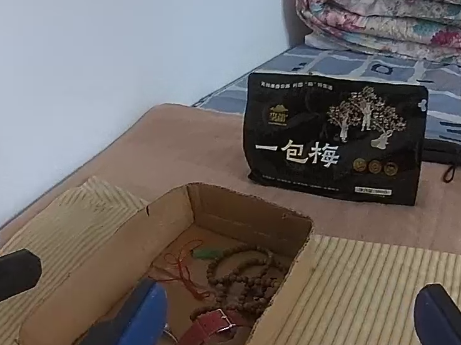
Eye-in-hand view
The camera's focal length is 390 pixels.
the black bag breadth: 151 mm.
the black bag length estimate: 230 mm.
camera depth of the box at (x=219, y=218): 431 mm.
